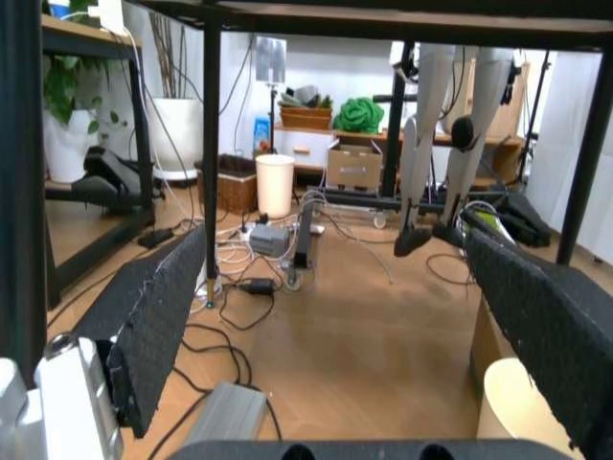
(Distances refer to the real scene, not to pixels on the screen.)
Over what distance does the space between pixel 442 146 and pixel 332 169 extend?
32.08 inches

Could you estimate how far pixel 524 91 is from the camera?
6.892ft

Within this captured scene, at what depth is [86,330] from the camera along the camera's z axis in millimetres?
72

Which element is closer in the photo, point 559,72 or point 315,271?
point 315,271

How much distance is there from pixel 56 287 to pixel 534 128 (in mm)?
2936

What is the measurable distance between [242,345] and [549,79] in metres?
2.291

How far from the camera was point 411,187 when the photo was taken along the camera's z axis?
1.121 meters

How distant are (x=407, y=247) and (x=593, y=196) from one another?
3.945 feet

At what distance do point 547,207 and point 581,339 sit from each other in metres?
2.361

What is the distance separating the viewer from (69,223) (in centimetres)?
170.0

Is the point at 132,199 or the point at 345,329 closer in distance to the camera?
the point at 345,329

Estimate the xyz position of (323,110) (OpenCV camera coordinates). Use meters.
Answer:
(0.125, -0.654, 2.214)

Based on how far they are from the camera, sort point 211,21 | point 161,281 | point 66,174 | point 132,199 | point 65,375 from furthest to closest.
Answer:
point 66,174 → point 132,199 → point 211,21 → point 161,281 → point 65,375

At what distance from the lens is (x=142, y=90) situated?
61.63 inches

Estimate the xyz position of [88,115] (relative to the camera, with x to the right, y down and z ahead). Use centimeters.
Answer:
(-156.1, -63.3, 219.9)

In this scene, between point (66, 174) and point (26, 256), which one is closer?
point (26, 256)

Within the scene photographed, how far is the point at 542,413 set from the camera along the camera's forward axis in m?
0.606

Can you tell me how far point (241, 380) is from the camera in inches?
35.14

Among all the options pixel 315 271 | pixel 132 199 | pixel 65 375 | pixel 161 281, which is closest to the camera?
pixel 65 375

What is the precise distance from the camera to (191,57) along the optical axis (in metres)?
2.501

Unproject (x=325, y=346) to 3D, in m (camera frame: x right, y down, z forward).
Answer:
(0.065, 0.282, 1.033)

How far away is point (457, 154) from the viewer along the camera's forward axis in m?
1.197

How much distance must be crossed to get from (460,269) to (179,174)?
1921 millimetres
